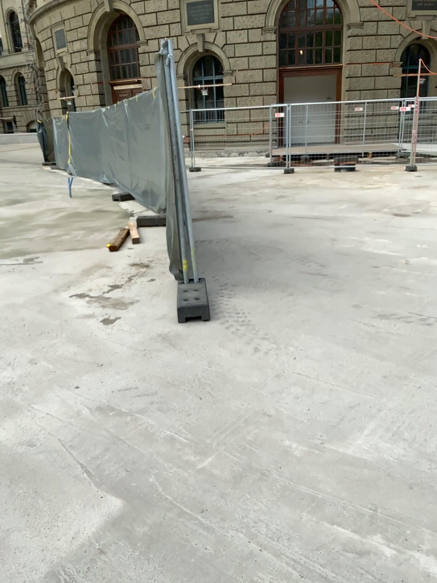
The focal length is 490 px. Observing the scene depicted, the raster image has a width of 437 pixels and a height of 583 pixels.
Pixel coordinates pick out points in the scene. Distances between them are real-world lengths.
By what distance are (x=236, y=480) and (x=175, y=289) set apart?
2.25 meters

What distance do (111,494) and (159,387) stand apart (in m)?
0.85

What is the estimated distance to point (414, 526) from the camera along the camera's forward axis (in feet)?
5.91

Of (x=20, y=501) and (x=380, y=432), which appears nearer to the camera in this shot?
(x=20, y=501)

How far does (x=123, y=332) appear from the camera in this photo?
3.54 meters

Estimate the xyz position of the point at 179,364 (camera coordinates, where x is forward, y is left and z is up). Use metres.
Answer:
(3.07, 0.25, -0.47)

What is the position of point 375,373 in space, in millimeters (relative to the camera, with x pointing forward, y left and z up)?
(2879, -923, -495)

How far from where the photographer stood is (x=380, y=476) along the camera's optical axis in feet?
6.76

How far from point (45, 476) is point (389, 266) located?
3.81 metres

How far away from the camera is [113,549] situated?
1.75 meters

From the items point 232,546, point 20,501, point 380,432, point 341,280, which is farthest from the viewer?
point 341,280

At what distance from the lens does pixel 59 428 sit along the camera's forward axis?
2.45 m

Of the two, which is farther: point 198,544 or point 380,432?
point 380,432

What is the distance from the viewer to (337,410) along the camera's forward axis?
254 centimetres

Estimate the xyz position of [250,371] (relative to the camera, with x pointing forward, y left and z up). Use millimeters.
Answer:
(2963, -188, -495)

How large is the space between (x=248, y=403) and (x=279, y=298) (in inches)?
63.2

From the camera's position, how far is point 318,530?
1.79 m

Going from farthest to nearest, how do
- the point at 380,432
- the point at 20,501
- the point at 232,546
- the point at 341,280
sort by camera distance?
the point at 341,280 → the point at 380,432 → the point at 20,501 → the point at 232,546

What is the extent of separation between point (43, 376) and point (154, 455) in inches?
43.0

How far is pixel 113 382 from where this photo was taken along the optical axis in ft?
9.39

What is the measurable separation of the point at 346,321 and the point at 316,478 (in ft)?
5.71

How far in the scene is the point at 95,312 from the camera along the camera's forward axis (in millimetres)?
3934
